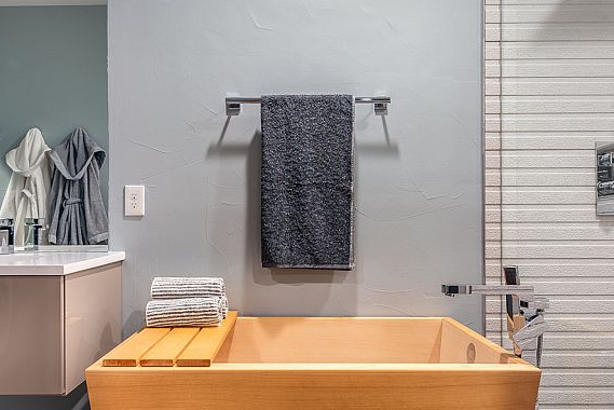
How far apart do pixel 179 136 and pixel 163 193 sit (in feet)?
0.69

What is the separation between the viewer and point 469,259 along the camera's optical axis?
7.91ft

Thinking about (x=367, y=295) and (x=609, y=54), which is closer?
(x=609, y=54)

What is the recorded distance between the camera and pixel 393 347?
2318mm

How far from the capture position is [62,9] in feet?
7.91

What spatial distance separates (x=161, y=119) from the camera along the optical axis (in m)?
2.40

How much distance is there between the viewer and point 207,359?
5.12 feet

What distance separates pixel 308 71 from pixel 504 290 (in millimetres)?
1050

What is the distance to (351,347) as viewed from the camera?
2314mm

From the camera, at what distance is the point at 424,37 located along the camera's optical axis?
243 cm

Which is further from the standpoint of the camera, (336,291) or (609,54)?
(336,291)

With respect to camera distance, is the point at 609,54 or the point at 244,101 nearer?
the point at 609,54

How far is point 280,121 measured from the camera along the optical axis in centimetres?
232

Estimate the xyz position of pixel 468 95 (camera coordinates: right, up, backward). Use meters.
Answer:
(0.56, 0.38, -2.43)

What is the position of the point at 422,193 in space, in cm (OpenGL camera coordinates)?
(40, 4, -242)

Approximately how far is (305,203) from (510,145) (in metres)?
0.69

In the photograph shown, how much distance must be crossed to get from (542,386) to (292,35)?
141 cm

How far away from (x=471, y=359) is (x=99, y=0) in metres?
1.73

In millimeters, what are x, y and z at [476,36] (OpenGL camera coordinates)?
(590, 590, -2436)

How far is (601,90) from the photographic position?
1.55 m

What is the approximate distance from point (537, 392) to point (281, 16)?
1.51 meters
